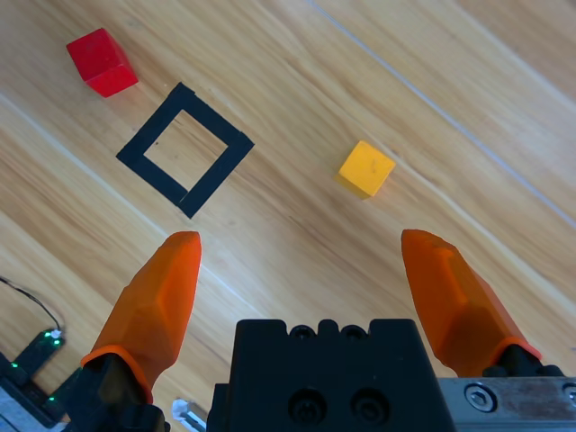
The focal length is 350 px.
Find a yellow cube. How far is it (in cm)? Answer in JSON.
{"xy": [367, 167], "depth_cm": 33.1}
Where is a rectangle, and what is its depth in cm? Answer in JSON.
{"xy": [184, 150], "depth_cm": 36.6}
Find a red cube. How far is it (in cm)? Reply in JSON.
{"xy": [103, 62], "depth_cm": 32.5}
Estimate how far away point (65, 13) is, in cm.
36.6
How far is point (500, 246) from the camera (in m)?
0.371
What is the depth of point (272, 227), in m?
0.367
